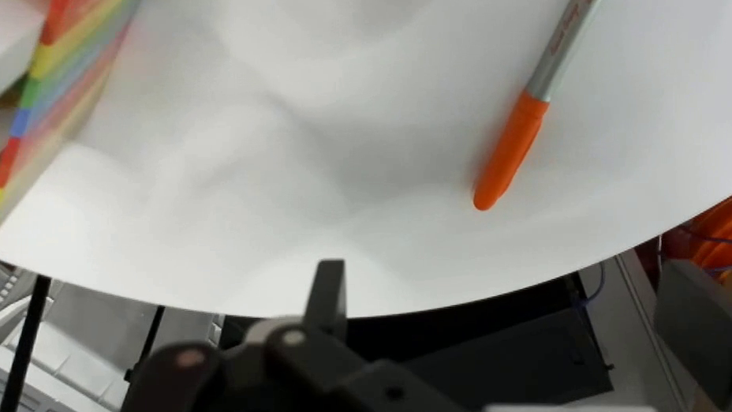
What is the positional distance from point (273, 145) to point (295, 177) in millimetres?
20

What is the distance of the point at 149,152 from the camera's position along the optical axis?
27.9 centimetres

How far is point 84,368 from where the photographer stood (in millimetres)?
1037

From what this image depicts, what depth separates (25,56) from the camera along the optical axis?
0.134 m

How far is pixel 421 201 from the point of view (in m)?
0.292

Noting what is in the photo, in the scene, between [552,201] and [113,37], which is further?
[552,201]

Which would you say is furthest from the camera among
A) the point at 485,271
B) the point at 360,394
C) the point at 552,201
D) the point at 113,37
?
the point at 485,271

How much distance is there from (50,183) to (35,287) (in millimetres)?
444

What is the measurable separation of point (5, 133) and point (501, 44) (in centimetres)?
18.0

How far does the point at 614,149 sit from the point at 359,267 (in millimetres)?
145

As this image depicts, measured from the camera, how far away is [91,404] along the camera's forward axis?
105.8cm

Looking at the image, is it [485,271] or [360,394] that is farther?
[485,271]

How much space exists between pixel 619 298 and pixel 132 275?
0.871 metres

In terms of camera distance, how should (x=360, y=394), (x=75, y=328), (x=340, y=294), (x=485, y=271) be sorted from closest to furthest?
(x=360, y=394) → (x=340, y=294) → (x=485, y=271) → (x=75, y=328)

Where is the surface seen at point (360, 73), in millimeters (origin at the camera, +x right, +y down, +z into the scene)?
(-2, -57, 250)

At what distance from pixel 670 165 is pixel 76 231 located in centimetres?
30.3

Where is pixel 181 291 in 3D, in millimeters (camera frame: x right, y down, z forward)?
(-106, 50, 338)

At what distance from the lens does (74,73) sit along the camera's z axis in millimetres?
181

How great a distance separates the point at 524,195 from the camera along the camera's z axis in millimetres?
287

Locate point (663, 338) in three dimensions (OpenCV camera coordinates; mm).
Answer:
(81, 36, 154)

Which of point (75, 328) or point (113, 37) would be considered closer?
point (113, 37)

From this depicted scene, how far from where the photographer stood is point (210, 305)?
344 mm

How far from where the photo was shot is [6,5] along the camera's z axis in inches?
5.09
